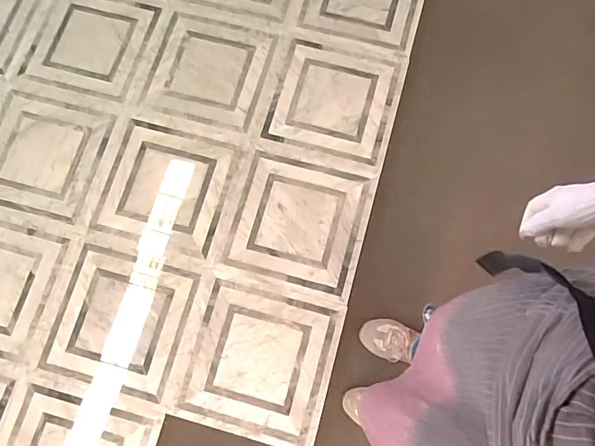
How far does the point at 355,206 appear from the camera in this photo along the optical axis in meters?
1.267

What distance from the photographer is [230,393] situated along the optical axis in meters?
1.188

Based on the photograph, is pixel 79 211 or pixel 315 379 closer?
pixel 315 379

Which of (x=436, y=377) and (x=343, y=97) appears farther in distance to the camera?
(x=343, y=97)

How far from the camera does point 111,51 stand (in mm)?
1395

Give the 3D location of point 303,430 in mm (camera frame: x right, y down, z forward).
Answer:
(16, 552, 1168)

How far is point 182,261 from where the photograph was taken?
4.148 feet

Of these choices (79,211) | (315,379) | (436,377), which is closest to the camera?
(436,377)

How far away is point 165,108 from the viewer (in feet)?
4.428

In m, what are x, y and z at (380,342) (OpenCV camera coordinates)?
(0.219, 0.313, 1.154)

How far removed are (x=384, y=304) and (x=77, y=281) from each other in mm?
879

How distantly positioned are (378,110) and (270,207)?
0.430 metres

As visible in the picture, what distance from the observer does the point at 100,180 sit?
1319mm

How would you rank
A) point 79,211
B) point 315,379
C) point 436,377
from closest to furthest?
1. point 436,377
2. point 315,379
3. point 79,211

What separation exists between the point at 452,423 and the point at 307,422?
0.700 meters

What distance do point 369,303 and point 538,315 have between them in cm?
82.4

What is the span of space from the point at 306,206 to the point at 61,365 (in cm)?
80.8

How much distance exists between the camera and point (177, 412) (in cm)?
117.6

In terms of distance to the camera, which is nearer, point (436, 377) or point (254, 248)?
point (436, 377)

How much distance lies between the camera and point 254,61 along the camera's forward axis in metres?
1.342

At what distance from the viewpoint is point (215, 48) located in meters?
1.375

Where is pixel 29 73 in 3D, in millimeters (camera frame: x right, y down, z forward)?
(-846, -474, 1393)

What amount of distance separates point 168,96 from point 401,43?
0.729m
